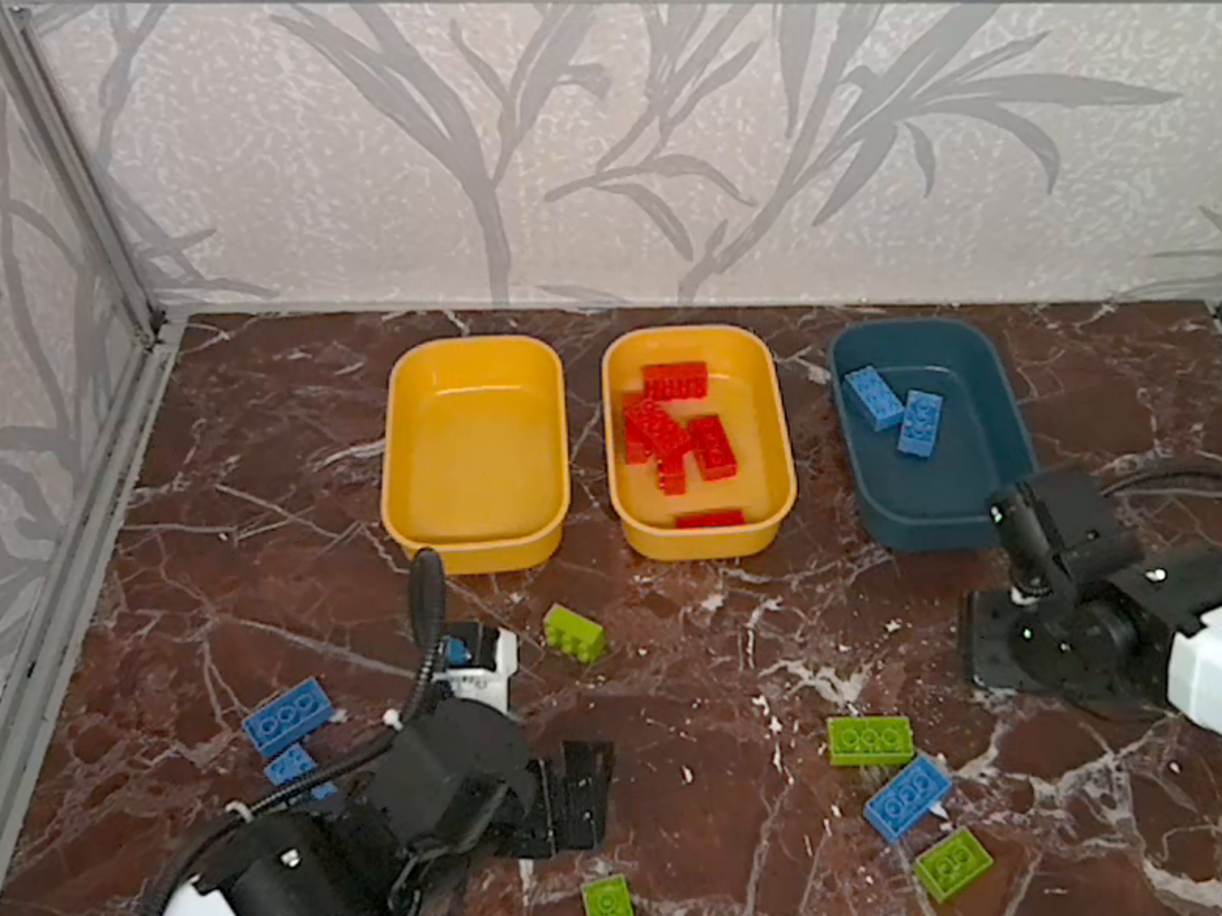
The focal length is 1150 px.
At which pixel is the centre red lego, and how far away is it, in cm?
(642, 417), 107.4 cm
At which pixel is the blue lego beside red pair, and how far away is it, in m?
(884, 408), 1.125 m
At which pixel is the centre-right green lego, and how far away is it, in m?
(852, 740), 0.911 m
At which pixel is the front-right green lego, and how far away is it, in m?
(952, 863), 0.850 m
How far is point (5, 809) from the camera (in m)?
0.911
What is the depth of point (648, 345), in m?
1.128
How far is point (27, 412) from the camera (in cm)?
106.7
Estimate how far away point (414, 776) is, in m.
0.588
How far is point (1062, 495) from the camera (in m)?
0.674
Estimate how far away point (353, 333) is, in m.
1.216
